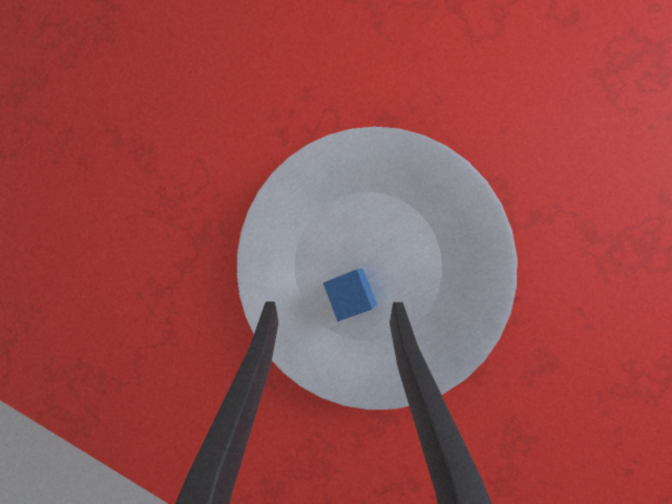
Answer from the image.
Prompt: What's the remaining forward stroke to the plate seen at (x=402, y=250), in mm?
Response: 69 millimeters

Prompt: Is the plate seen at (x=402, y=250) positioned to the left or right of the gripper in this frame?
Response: right

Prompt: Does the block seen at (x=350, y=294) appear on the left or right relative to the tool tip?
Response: right

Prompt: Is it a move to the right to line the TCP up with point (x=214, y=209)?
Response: no

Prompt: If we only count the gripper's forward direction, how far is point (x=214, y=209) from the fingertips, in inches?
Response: 5 inches

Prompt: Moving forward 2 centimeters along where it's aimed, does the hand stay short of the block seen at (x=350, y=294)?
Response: yes

